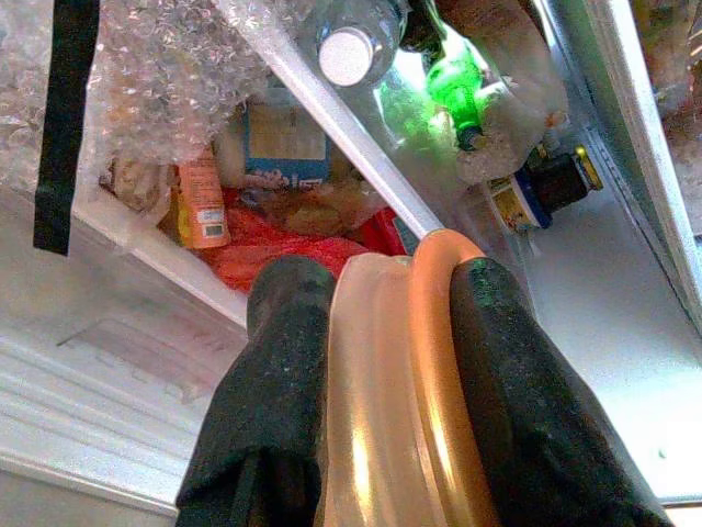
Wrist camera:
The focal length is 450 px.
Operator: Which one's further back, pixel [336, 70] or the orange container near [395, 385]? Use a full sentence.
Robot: In this photo, of pixel [336, 70] and the orange container near [395, 385], the more distant one is pixel [336, 70].
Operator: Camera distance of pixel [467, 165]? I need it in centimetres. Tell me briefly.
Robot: Pixel [467, 165] has a depth from the camera of 51.6 centimetres.
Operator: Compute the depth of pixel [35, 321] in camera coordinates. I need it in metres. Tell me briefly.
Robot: The depth of pixel [35, 321] is 0.492 metres.
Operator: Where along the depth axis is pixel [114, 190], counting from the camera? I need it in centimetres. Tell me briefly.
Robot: Pixel [114, 190] sits 37.3 centimetres from the camera.
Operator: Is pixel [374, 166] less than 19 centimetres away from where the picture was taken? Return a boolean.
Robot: False
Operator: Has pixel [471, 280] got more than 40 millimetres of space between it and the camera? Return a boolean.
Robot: True
